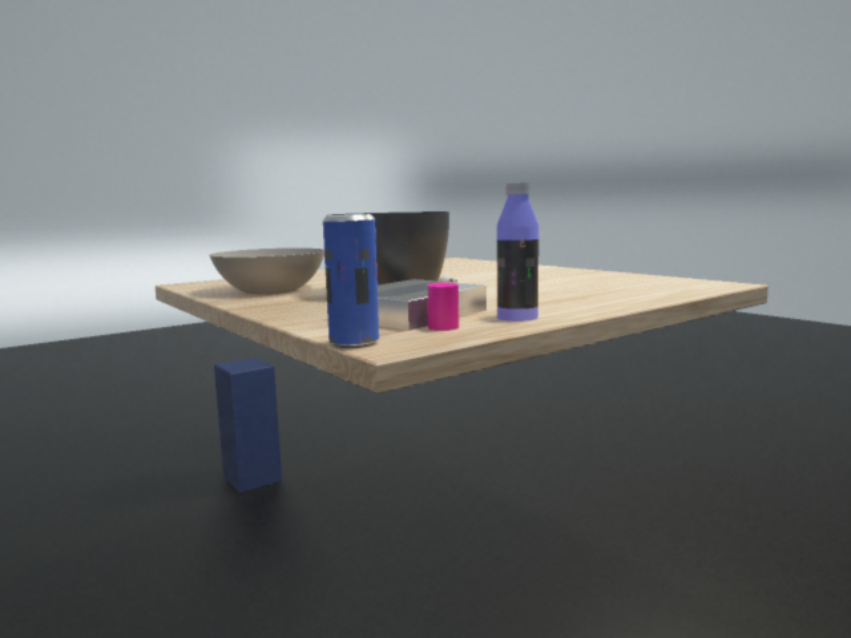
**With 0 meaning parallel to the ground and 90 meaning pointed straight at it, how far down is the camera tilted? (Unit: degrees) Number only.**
11

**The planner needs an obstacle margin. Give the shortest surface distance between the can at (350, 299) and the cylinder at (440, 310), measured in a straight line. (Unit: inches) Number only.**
3

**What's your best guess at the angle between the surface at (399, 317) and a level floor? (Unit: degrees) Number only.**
90

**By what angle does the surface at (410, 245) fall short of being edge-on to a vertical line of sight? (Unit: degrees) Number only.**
9

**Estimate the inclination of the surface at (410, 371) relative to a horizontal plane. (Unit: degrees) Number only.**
90

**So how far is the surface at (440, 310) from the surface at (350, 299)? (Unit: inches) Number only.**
5

